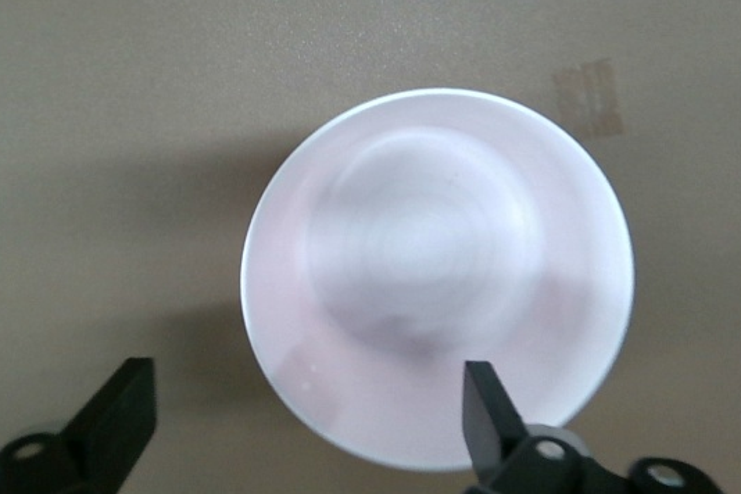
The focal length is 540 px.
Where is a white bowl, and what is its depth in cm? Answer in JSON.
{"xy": [440, 229], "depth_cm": 20.6}
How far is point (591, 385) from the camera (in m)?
0.174
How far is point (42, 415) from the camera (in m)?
0.214
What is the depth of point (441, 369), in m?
0.209
